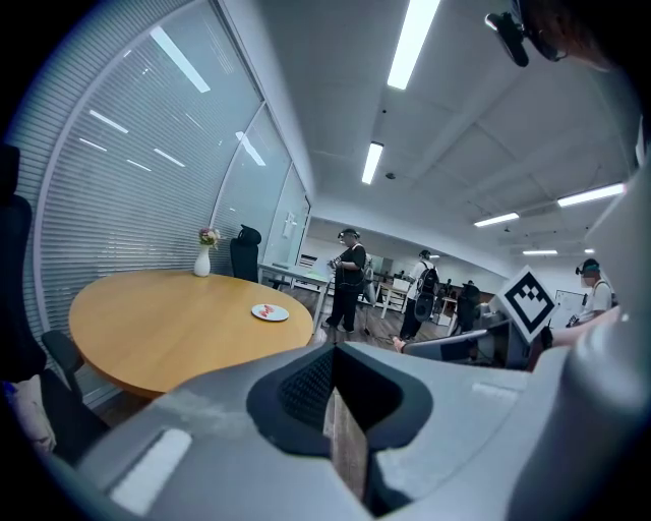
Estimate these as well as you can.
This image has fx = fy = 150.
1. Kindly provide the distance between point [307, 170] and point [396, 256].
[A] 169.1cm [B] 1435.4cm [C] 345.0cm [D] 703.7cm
[C] 345.0cm
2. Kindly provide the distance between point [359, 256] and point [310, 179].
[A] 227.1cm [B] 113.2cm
[A] 227.1cm
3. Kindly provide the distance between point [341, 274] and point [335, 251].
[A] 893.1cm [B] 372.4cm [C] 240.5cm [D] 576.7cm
[C] 240.5cm
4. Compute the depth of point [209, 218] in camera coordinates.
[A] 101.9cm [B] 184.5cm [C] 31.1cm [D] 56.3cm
[A] 101.9cm
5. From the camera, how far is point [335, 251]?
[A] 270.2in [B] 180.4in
[B] 180.4in
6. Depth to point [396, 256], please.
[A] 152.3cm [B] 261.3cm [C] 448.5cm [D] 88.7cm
[C] 448.5cm
